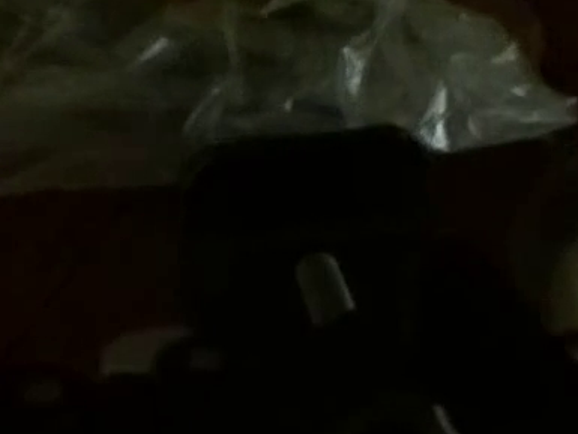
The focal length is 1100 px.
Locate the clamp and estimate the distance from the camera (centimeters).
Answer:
(313, 192), 19.9 centimeters

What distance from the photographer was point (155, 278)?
0.291m

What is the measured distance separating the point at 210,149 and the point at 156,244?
0.083 meters

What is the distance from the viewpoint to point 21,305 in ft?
0.947

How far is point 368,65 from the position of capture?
20.9 cm

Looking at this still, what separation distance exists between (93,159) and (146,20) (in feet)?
0.095

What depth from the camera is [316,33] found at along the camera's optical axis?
20.7 cm

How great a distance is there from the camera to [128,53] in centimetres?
20.5

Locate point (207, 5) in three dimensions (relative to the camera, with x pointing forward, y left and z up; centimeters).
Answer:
(20.7, 1.6, 4.0)

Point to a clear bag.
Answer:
[102, 81]

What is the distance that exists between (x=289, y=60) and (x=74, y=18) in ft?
0.140

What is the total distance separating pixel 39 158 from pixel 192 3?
0.042 metres

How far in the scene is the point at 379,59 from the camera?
0.210 m

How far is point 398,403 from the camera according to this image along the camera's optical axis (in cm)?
16.4

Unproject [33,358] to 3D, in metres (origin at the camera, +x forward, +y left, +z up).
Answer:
(0.295, 0.070, -0.038)

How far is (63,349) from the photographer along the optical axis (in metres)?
0.295
